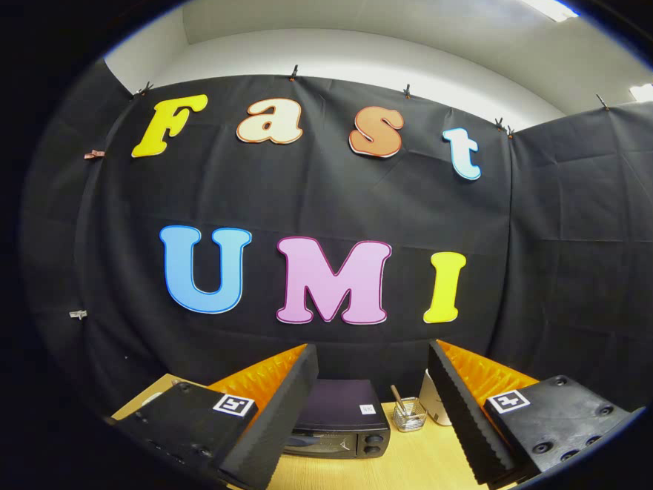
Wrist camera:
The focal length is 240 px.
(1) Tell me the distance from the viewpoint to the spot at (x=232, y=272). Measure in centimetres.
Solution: 71.4 centimetres
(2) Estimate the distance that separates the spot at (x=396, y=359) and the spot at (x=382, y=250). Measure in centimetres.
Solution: 47.0 centimetres
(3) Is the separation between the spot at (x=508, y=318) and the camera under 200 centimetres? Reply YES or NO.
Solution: YES
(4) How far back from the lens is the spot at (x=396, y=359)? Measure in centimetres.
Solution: 75.7 centimetres
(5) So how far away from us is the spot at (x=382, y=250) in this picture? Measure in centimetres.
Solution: 77.5 centimetres
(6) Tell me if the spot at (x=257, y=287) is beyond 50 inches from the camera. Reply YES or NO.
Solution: NO
